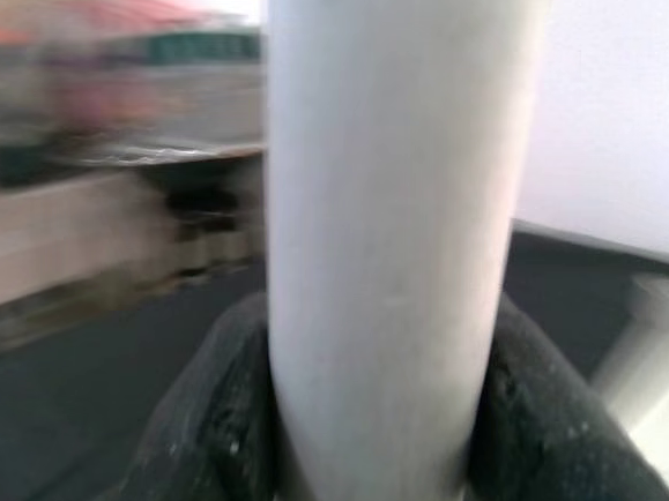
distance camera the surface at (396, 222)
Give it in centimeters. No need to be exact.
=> 5 cm
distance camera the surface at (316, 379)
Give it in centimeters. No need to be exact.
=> 6 cm
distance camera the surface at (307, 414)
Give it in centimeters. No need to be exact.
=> 7 cm
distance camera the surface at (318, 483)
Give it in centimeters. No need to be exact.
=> 7 cm
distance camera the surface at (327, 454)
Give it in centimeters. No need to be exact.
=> 7 cm
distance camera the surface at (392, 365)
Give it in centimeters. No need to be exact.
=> 6 cm
